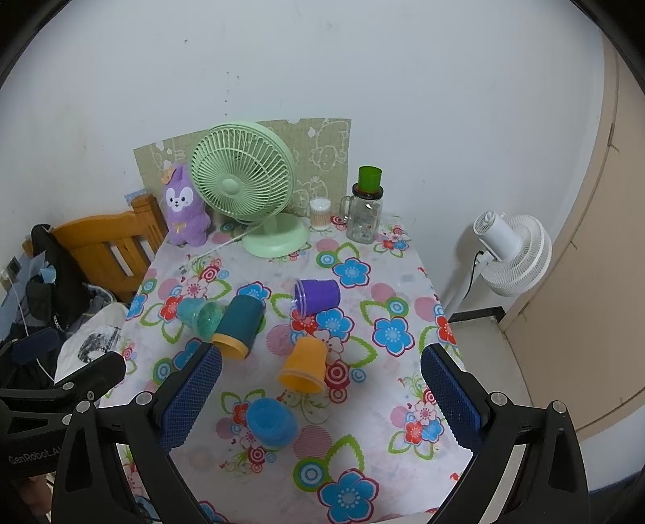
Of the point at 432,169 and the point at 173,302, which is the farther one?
the point at 432,169

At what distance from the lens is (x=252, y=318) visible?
416mm

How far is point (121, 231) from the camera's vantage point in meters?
0.609

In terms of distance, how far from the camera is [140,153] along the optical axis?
493 millimetres

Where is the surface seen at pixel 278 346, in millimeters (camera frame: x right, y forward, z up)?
(-74, 423, -125)

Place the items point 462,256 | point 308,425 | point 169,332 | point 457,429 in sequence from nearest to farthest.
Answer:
point 457,429, point 308,425, point 169,332, point 462,256

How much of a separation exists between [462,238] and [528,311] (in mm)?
703

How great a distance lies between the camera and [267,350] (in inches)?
16.47

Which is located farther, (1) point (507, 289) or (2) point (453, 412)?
(1) point (507, 289)

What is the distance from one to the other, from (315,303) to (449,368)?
0.349 m

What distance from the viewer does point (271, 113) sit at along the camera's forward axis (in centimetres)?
49.0

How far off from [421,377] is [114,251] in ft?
3.406

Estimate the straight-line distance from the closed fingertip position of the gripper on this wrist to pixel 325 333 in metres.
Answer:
0.321

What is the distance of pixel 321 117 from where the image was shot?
1.669ft

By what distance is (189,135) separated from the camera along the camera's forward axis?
1.624ft

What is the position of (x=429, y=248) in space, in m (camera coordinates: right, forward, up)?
(0.393, 0.836, 0.101)

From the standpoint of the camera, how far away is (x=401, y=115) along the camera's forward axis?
0.506 meters

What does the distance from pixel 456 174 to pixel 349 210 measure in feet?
1.247

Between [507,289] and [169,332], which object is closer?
[169,332]

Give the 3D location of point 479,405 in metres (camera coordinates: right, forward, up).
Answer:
(0.055, 0.064, -0.045)

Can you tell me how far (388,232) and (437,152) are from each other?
28.1 cm

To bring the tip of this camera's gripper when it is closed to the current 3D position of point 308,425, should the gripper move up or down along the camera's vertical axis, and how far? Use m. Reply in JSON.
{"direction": "down", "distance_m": 0.190}

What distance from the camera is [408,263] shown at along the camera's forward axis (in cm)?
57.0

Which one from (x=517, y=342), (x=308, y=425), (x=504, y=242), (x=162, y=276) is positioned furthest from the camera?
(x=517, y=342)

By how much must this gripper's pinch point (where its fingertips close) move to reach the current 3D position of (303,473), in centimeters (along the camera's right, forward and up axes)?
(-2.5, 14.2, -24.7)

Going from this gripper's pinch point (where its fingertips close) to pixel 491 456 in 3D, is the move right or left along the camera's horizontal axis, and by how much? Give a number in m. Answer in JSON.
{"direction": "right", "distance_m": 0.047}

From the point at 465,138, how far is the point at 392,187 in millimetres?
280
